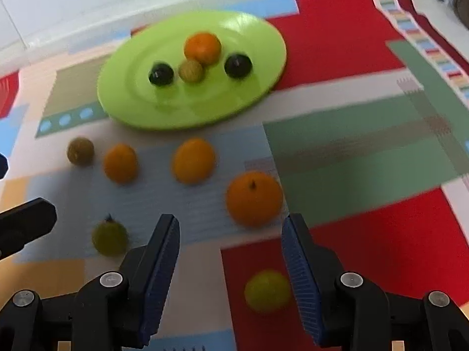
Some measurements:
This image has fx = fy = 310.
Q: Cropping in from just one edge, from which edge, bottom or top, would the yellow-green fruit at pixel (269, 292) survive longer than the orange fruit at pixel (194, 159)?
A: top
Q: To stop the orange fruit at pixel (194, 159) from being pushed sideways into the yellow-green fruit at pixel (269, 292), which side of the orange fruit at pixel (194, 159) should a stopper go on, right or left, as the camera sees it?
A: right
Q: Suppose the yellow-green fruit at pixel (269, 292) and the orange fruit at pixel (194, 159) swapped spots. In the image, which side of the orange fruit at pixel (194, 159) would the yellow-green fruit at pixel (269, 292) then be on: right or left?
A: left
